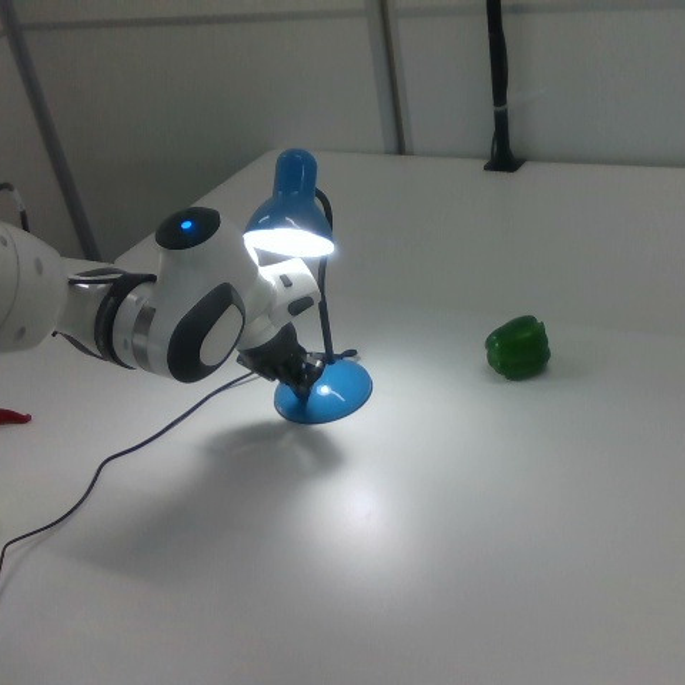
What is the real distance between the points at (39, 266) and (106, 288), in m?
0.23
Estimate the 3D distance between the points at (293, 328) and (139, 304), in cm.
22.3
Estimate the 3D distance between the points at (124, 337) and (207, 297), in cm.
9.5
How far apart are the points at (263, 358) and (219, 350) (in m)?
0.14
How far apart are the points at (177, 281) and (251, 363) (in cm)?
20.6
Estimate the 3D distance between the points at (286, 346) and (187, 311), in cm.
19.3
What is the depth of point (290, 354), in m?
1.06
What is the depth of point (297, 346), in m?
1.07
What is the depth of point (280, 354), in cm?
104.9
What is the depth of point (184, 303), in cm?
87.5
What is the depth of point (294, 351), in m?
1.07
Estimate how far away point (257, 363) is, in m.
1.05
